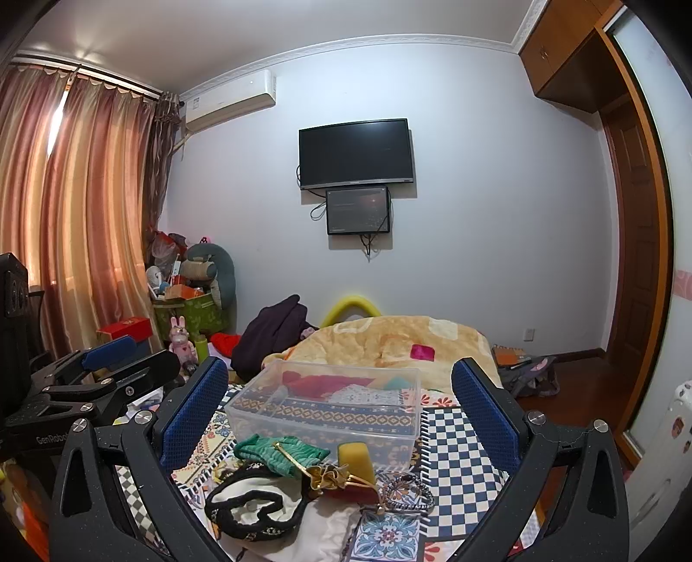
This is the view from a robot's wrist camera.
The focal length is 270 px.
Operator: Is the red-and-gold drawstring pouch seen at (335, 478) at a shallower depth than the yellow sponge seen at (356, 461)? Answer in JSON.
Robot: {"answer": true}
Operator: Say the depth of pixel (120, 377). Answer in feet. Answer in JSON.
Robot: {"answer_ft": 0.3}
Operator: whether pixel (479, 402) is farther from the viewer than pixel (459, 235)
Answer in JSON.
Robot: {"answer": false}
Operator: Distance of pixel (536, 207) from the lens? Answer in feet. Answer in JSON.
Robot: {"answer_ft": 4.6}
